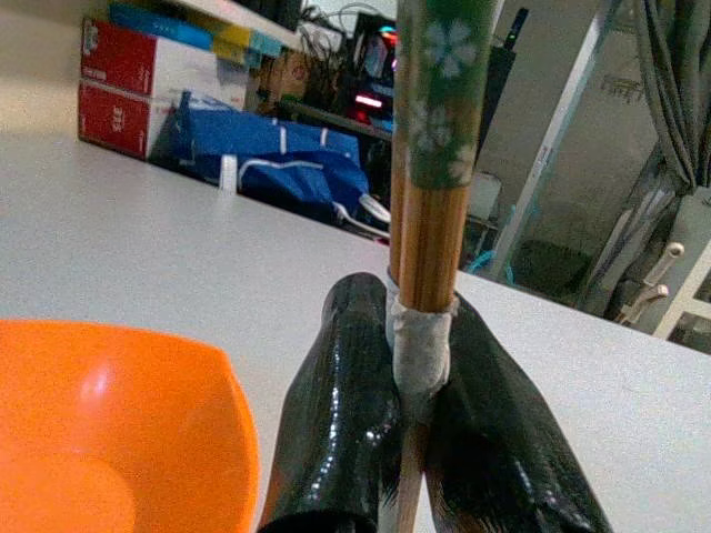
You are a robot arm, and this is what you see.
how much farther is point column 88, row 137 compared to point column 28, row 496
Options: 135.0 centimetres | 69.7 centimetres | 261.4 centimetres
69.7 centimetres
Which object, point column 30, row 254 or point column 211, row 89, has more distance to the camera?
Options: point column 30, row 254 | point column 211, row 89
point column 211, row 89
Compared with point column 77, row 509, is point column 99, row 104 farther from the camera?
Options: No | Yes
Yes
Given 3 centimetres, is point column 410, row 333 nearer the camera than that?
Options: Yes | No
No
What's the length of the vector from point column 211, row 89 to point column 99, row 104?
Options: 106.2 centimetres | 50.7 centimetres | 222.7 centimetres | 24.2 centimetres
24.2 centimetres
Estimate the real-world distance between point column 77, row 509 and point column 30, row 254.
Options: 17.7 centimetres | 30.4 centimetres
30.4 centimetres
